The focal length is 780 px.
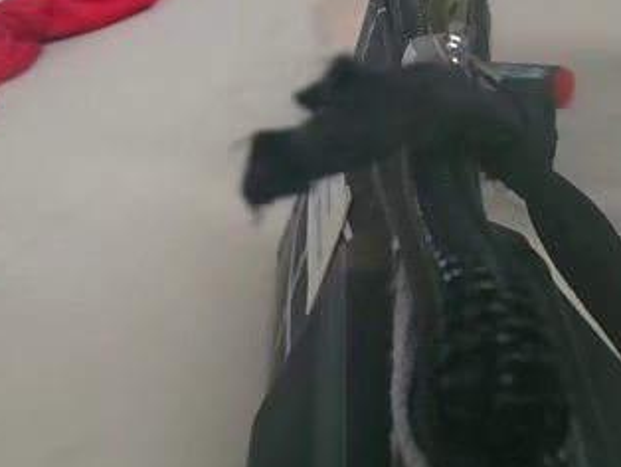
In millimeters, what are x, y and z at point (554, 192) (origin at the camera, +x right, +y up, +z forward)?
(31, 5, 98)

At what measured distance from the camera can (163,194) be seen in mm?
350

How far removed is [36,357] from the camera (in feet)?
0.85

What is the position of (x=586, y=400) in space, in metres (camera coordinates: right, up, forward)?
(0.022, -0.013, 0.062)

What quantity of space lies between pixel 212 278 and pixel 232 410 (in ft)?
0.23

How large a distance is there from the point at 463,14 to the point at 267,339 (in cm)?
13.9

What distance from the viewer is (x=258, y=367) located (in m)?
0.23

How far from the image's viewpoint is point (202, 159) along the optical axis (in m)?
0.38

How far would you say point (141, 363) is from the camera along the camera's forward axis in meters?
0.25

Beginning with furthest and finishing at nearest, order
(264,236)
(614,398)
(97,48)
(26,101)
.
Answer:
(97,48) > (26,101) > (264,236) > (614,398)

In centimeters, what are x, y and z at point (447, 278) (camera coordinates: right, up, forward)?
(1.1, -0.4, 6.4)

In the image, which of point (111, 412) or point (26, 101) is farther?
point (26, 101)

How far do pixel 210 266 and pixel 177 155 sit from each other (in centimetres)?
11.3

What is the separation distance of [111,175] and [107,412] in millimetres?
174

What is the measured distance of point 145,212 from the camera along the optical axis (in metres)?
0.34

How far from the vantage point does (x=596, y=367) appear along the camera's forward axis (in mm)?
65

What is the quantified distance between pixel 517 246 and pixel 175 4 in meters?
0.67

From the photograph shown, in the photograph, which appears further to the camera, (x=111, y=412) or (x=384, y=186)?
(x=111, y=412)

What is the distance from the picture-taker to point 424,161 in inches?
2.93

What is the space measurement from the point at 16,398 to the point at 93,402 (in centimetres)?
2.8

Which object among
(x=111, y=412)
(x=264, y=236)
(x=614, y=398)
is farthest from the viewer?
(x=264, y=236)

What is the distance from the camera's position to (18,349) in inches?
10.52
